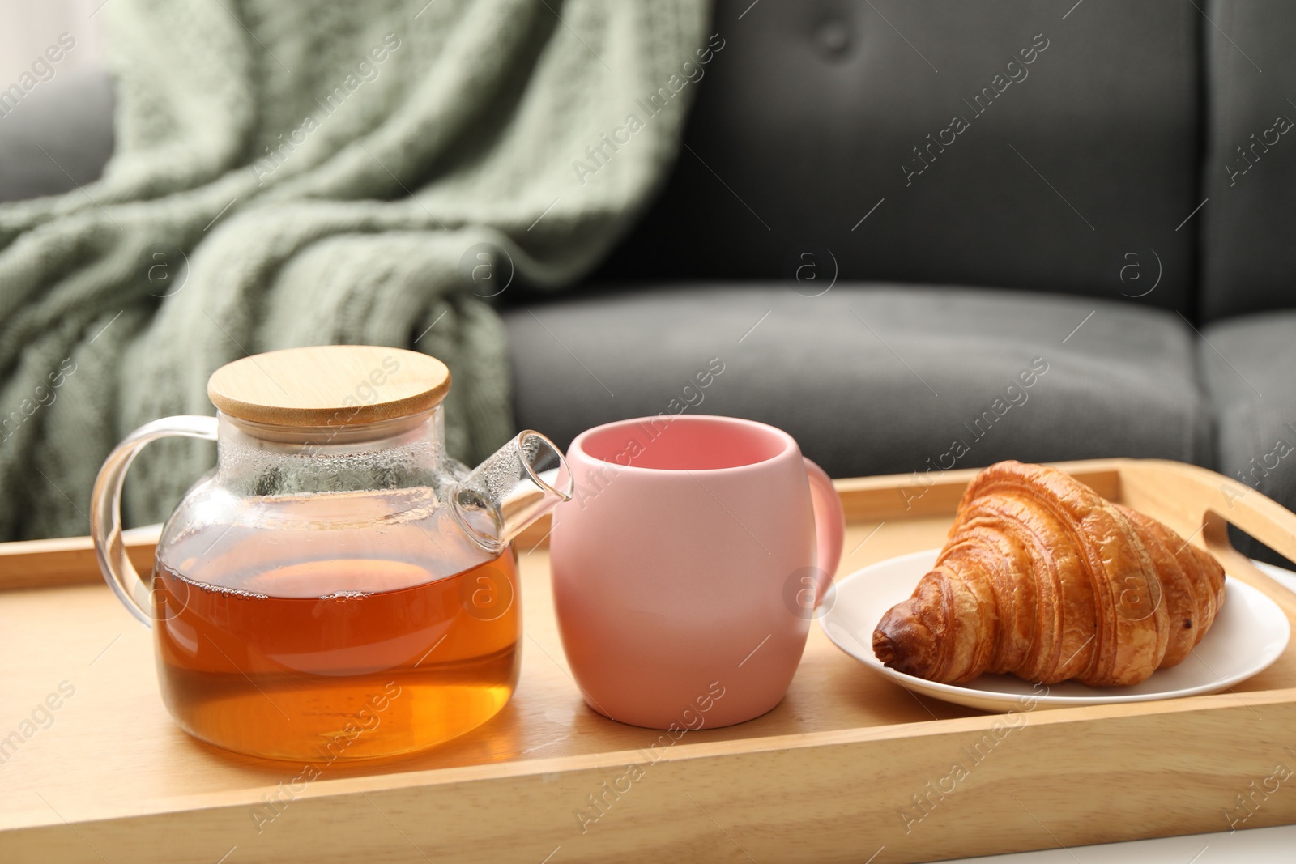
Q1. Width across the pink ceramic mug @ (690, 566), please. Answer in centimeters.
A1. Looks like 12.3 centimeters.

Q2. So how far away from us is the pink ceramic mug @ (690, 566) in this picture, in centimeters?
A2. Around 68.5 centimeters.

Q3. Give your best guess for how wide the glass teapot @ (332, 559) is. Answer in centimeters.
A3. It's about 17.0 centimeters across.

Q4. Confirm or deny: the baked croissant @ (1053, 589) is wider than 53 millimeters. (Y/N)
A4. Y

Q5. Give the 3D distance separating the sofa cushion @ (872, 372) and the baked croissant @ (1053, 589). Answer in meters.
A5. Just about 0.507 meters.

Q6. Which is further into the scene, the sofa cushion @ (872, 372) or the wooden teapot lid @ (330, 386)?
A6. The sofa cushion lies farther out.

